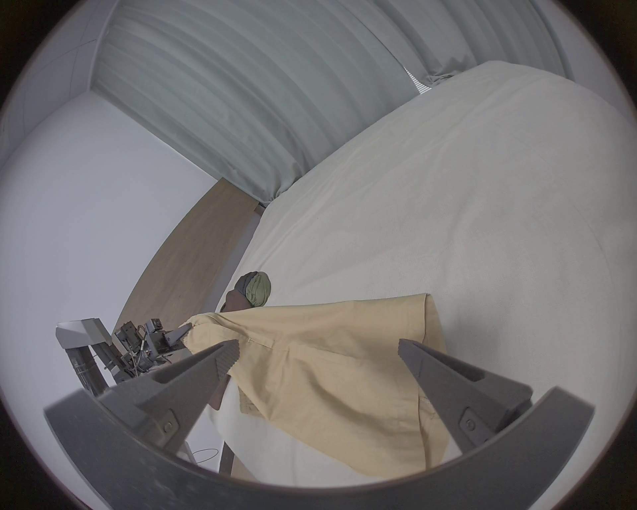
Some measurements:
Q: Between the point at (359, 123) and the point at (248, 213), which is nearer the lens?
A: the point at (359, 123)
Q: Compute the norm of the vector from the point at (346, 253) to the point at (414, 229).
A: about 15.6 centimetres
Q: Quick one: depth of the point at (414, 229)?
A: about 28.5 centimetres
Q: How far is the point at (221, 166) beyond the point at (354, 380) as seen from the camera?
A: about 101.6 centimetres
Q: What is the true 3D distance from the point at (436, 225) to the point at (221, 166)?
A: about 153.1 centimetres
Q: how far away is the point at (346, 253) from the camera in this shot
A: about 38.7 centimetres
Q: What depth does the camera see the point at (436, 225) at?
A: about 25.3 centimetres
